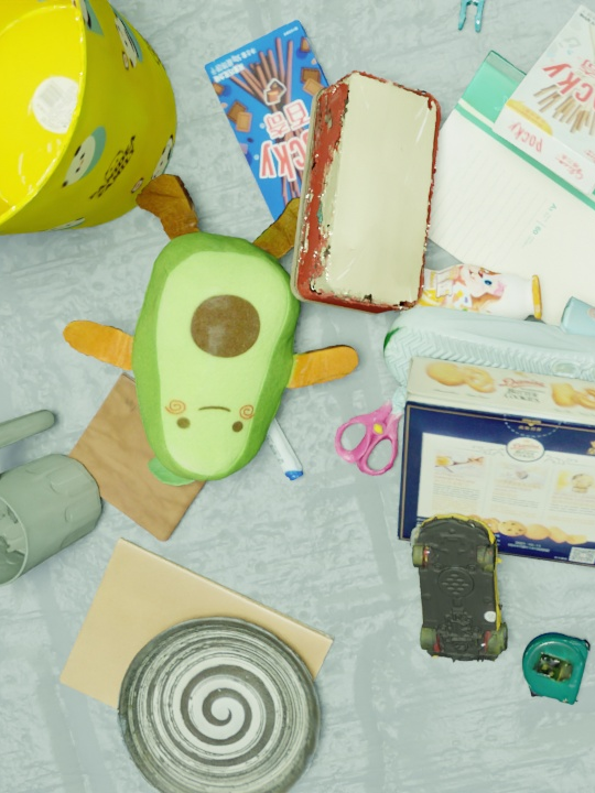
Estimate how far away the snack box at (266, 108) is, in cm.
81.3
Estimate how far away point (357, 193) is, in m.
0.72
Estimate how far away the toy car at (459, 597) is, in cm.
82.0
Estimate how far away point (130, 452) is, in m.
0.85
